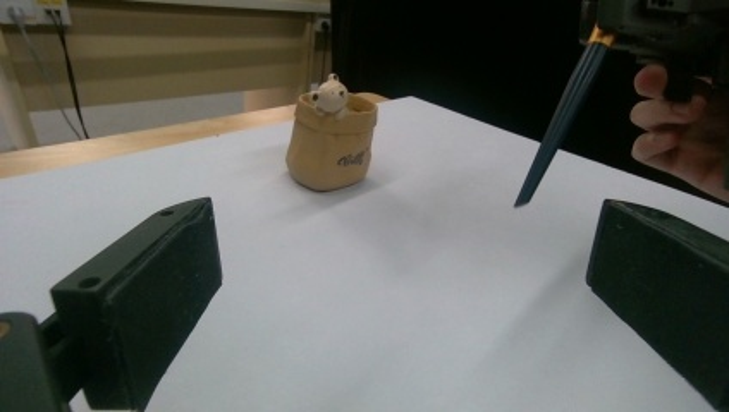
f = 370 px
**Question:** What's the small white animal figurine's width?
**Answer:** approx. 2.9 cm

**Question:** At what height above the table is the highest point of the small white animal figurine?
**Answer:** approx. 10.1 cm

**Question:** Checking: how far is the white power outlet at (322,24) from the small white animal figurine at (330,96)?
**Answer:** approx. 175.7 cm

